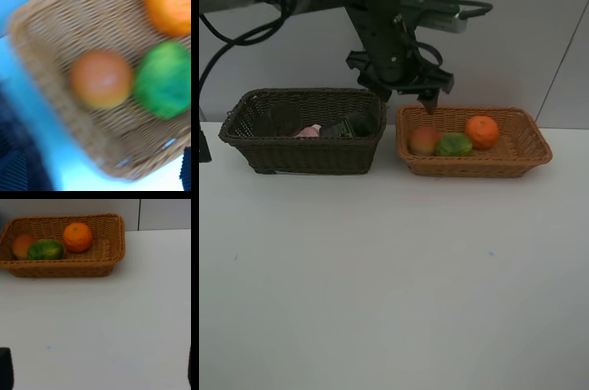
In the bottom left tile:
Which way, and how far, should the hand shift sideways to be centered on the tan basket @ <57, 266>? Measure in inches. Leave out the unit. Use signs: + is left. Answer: +2.5
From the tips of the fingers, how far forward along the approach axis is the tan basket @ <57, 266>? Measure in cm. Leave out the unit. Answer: 38.4
